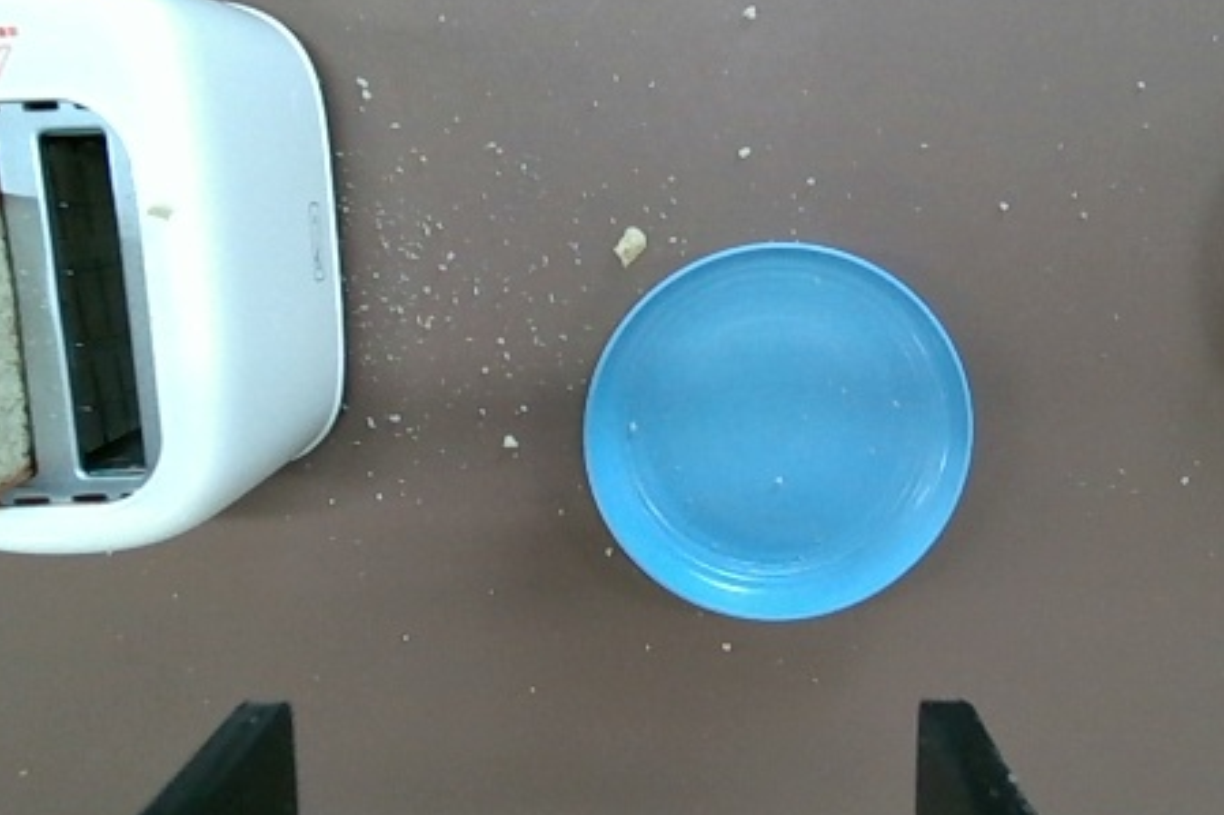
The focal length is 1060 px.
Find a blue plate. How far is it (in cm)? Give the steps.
Pixel: (781, 396)
Edges: (584, 432), (971, 432)
Size in the image = 971 - 584 = 387 px
Real size ~ 19.8 cm
Depth = focal length * real size / size in the image = 1060 * 19.8 / 387 = 54.2 cm
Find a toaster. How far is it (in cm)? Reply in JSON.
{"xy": [143, 121], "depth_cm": 37.4}
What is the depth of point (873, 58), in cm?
53.3
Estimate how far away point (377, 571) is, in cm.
57.0
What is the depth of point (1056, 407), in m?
0.562
